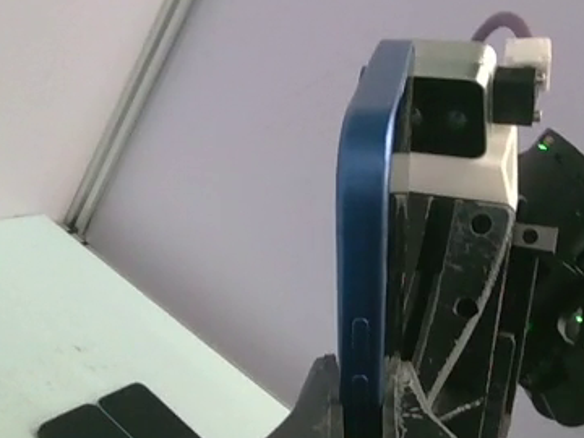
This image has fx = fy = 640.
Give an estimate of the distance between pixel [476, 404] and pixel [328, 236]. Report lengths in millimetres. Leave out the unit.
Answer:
640
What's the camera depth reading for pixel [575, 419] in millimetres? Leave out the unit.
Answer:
326
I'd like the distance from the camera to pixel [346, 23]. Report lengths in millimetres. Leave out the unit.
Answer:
841
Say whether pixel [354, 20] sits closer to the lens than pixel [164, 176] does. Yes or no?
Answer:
yes
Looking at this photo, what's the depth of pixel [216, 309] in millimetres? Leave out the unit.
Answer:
948
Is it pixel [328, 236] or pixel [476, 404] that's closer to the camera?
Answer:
pixel [476, 404]
